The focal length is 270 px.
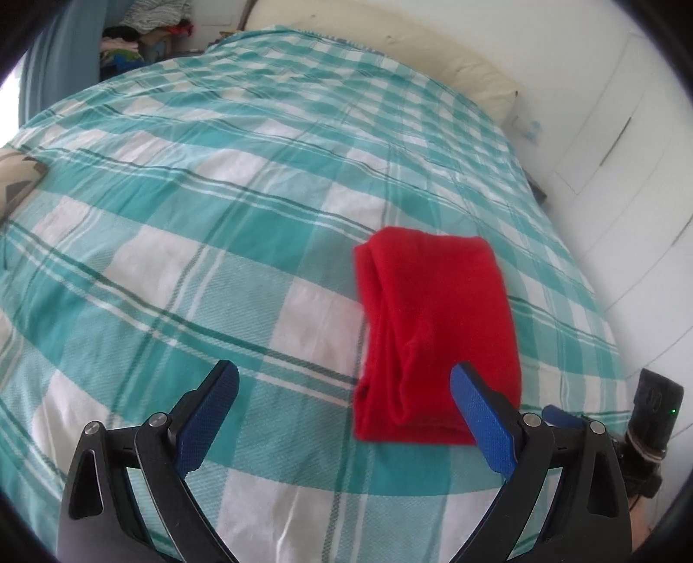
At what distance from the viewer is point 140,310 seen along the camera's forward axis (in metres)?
0.173

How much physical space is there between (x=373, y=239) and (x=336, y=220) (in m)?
0.052

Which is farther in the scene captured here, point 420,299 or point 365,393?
point 420,299

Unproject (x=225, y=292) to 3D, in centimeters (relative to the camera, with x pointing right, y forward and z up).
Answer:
(-10.0, 21.2, -0.4)

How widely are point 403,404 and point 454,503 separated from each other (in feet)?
0.366

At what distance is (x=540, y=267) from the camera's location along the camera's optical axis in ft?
1.472

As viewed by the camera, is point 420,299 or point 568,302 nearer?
point 420,299

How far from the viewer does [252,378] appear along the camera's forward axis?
18.1 cm

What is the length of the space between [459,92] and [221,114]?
52.79 inches

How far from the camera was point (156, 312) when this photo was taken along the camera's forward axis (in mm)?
179

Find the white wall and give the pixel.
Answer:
(614,129)

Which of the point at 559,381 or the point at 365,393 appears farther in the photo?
the point at 559,381

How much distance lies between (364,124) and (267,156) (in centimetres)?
39.8

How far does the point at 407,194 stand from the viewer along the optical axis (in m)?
0.402

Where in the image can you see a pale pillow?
[433, 56]

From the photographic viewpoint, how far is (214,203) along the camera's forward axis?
0.258 meters

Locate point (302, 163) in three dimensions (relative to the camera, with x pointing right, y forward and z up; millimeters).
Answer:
(-58, 350, 176)

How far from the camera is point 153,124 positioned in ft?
1.047

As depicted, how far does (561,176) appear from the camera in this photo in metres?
1.341
